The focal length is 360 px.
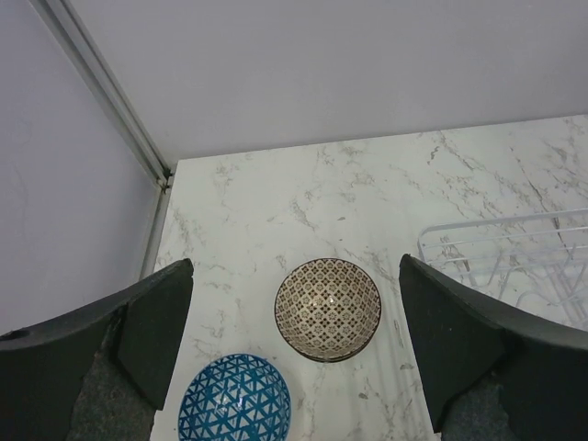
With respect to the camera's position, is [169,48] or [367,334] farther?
[169,48]

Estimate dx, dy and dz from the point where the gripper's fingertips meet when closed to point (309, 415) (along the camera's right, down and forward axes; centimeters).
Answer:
(1.3, 20.0, 25.4)

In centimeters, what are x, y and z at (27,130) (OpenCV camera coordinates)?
(-30.9, -10.3, 40.5)

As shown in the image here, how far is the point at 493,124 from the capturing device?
2.058ft

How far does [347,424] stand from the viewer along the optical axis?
39.4 cm

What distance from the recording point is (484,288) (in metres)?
0.462

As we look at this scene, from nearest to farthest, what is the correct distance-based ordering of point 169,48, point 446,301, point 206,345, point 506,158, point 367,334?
point 446,301
point 367,334
point 206,345
point 169,48
point 506,158

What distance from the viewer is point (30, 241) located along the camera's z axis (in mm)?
399

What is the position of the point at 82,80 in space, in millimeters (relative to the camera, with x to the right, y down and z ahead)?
(-307, -200, 504)

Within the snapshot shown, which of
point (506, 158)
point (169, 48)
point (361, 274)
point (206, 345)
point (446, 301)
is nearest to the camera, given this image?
point (446, 301)

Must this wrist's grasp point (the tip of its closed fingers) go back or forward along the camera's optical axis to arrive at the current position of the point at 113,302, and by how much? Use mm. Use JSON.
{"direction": "back", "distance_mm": 52}

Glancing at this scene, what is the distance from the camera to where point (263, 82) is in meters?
0.556

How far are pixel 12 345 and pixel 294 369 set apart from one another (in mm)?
406

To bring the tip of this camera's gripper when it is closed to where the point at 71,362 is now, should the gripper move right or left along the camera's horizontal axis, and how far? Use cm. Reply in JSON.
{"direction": "left", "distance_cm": 4.4}

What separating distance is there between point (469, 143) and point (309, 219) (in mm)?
306

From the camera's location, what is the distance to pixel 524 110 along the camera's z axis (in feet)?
2.005

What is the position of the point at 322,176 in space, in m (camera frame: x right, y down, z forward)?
(0.040, -0.075, 0.607)

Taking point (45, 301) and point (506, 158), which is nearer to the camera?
point (45, 301)

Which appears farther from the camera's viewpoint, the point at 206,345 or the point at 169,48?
the point at 169,48

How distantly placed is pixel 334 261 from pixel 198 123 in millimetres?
358

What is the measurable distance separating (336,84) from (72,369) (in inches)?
22.00

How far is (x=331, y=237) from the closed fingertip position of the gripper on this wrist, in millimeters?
390

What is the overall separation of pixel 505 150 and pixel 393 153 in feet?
0.596

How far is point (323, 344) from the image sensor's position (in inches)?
16.33

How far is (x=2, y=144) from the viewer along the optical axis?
0.373 m

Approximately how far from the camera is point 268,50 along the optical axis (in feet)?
1.689

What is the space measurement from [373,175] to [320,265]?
0.232m
